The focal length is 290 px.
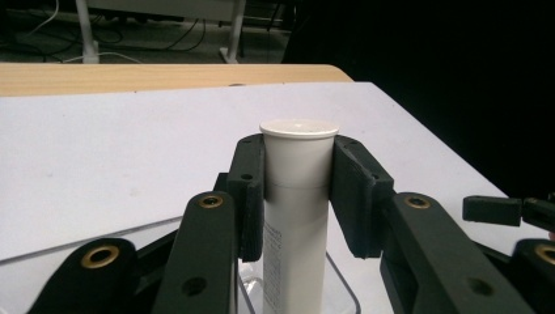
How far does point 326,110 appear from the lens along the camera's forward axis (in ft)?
1.337

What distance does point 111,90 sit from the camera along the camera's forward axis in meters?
0.345

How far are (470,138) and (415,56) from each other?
1.013 ft

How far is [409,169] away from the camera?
0.361m

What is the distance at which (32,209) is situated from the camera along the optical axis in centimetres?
20.0

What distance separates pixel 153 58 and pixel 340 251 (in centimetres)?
164.1

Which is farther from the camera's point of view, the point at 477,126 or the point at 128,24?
the point at 128,24

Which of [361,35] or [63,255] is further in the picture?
[361,35]

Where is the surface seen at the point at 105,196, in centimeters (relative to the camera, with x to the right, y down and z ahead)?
(-13.5, 3.1, 22.2)

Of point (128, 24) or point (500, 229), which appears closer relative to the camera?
point (500, 229)

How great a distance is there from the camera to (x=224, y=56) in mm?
1746

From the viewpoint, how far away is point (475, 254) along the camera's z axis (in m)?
0.056

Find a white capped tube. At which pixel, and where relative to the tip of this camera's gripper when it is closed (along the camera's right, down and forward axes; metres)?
(297,196), offset (-0.003, 0.012, -0.013)

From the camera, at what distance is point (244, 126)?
0.332 metres

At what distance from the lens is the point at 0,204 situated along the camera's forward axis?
0.197 metres

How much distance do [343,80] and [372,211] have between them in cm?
50.5

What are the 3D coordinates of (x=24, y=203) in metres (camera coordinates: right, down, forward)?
(-0.182, 0.033, 0.202)

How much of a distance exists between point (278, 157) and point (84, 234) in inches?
6.99
